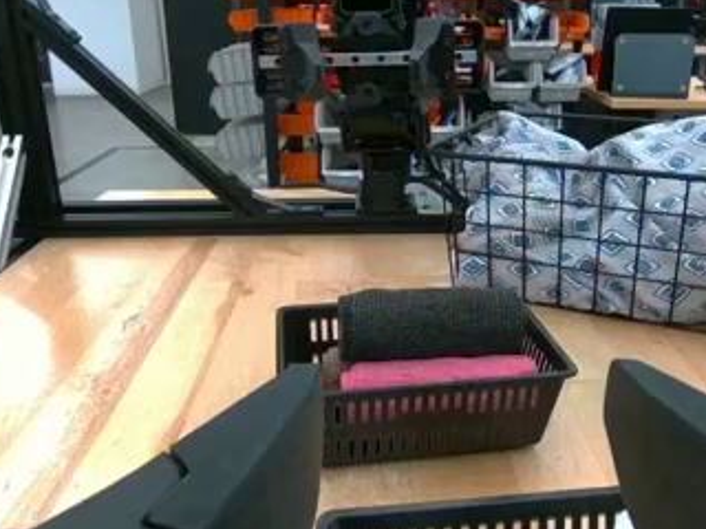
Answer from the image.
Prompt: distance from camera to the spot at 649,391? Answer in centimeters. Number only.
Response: 9.0

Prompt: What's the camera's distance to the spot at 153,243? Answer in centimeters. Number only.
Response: 75.2

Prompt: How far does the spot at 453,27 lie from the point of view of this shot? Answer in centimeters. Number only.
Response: 54.7

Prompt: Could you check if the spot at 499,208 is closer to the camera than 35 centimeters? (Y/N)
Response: N.

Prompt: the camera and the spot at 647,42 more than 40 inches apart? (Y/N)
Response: Y.

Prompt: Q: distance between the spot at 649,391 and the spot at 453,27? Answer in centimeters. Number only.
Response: 49.9

